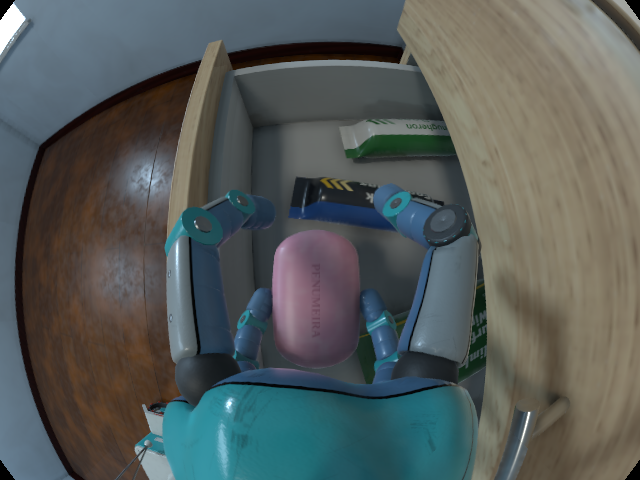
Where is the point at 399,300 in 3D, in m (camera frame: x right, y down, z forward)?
(0.097, 0.074, 0.268)

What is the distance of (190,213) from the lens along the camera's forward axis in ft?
0.20

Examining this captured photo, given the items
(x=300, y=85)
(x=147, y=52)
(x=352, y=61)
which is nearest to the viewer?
(x=352, y=61)

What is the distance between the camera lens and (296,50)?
0.91m

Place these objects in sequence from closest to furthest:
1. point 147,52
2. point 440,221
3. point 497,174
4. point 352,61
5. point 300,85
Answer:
point 440,221 → point 497,174 → point 352,61 → point 300,85 → point 147,52

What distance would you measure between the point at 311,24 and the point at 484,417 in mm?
1323

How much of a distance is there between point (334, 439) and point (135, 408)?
1.25m

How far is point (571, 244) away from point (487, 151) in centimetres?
8.1

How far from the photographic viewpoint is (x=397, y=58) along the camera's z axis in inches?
37.80

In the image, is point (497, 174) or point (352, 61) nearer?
point (497, 174)

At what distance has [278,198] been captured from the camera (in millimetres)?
287

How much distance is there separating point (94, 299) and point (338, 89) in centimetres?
123.9

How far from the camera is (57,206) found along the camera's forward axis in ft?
2.52

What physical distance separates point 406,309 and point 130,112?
61.23 inches

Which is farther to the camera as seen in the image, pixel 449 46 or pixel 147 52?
pixel 147 52

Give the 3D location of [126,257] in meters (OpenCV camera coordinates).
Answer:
(-0.803, 0.073, 0.736)

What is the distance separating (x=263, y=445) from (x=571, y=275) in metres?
0.13

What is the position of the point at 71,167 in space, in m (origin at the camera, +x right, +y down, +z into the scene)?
(-1.561, -0.455, 0.814)

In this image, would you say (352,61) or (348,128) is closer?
(352,61)

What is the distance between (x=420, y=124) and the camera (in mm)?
256

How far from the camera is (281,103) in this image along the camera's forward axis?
0.27 metres

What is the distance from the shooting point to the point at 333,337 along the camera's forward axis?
5.01 inches

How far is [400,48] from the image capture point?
0.89 metres
